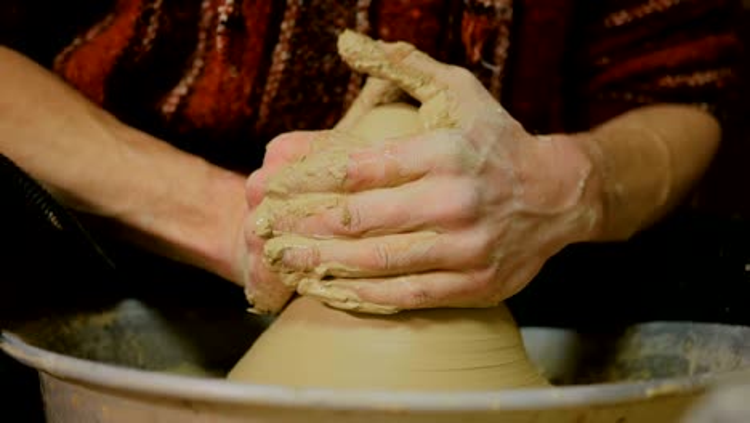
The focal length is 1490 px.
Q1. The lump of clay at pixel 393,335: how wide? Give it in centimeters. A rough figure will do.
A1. Approximately 15 centimetres.

